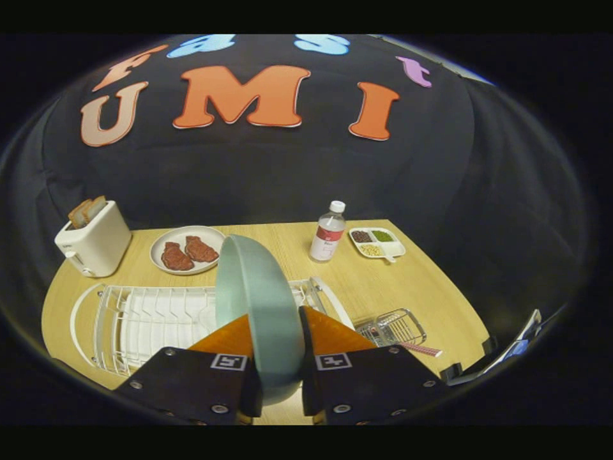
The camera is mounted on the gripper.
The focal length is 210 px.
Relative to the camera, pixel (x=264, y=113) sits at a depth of 0.48 m.
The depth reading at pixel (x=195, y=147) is 0.49 m.
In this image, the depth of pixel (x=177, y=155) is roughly 0.48 m.
